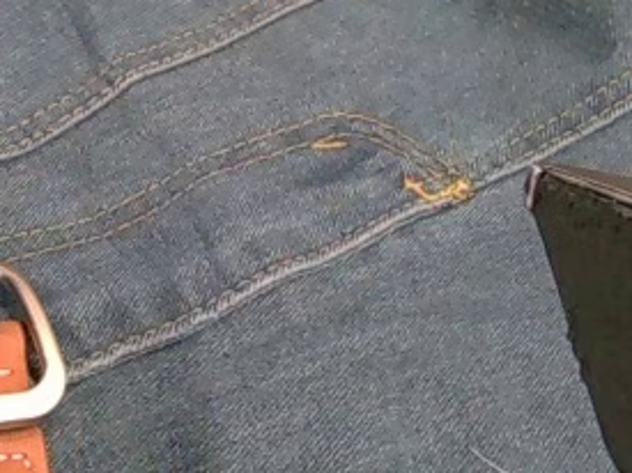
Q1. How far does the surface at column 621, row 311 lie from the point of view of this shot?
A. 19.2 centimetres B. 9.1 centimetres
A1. B

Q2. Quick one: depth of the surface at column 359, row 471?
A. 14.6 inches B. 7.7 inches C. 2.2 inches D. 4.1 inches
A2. B

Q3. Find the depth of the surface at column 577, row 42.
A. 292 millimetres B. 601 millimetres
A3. A

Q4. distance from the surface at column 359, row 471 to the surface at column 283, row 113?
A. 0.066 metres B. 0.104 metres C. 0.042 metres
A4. B

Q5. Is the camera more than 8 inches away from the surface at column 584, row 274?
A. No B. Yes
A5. A

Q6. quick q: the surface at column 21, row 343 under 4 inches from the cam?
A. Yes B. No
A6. B

